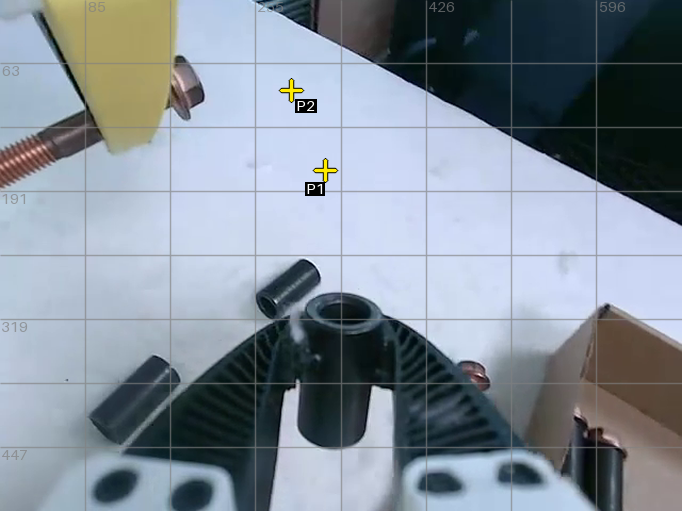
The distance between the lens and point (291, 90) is 16.1 inches.
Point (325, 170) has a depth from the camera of 13.6 inches.
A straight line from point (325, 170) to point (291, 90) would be 4.2 inches long.
